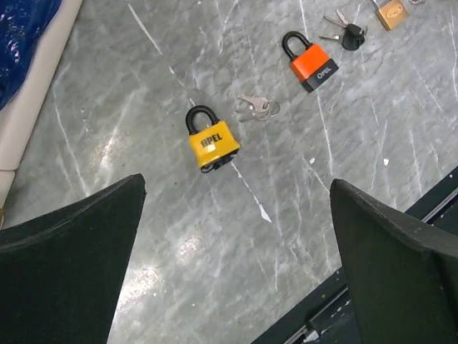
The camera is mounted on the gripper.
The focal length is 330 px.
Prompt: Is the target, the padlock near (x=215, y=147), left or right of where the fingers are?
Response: left

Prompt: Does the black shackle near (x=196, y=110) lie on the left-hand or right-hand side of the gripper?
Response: left

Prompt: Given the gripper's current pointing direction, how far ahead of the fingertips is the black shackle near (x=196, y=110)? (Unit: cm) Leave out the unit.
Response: 17.8

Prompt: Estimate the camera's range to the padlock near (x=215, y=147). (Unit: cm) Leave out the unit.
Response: 34.0

